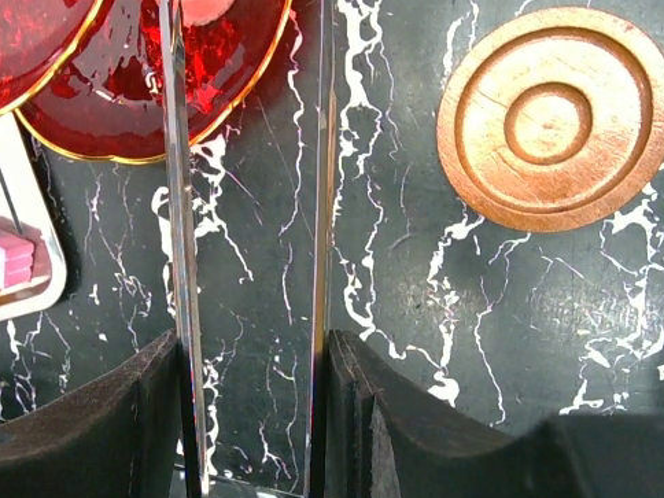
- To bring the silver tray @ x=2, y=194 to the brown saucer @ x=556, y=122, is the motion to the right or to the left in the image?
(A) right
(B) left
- (A)
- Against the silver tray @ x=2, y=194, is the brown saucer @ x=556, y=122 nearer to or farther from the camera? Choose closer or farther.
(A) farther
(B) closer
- (B)
